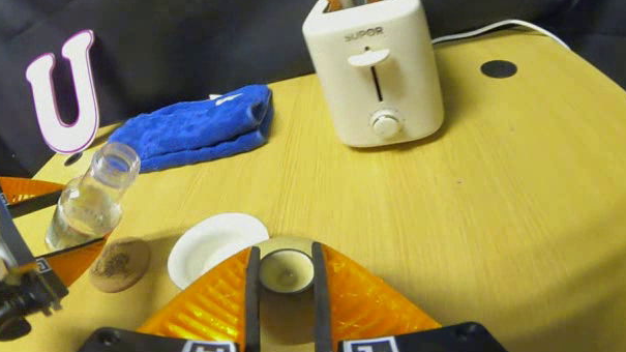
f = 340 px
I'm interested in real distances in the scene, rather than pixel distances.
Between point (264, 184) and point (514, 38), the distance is 49.6 cm.
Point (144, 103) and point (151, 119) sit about 13.6 cm from each other.
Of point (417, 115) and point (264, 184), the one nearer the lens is point (417, 115).
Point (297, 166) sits 39.1 cm from the camera.
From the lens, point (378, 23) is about 25.9 cm away.
